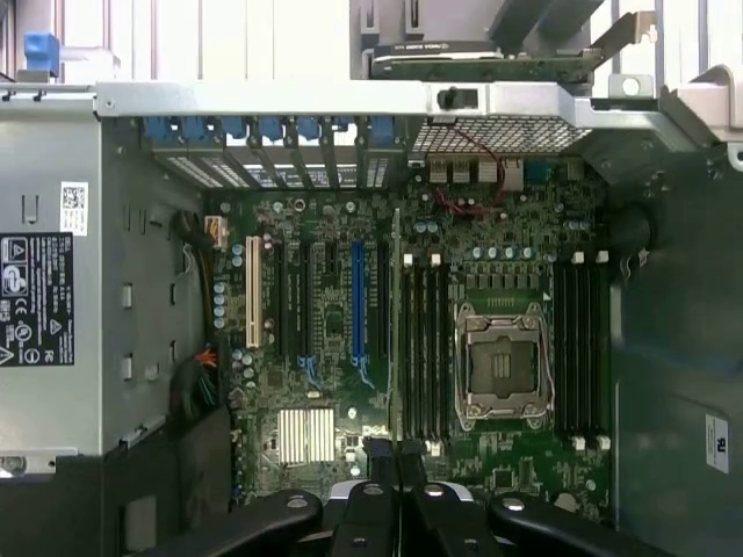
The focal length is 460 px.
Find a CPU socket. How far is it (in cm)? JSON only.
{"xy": [502, 362], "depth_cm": 36.8}
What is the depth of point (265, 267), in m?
0.365
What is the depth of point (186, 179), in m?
0.320
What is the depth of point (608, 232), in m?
0.374
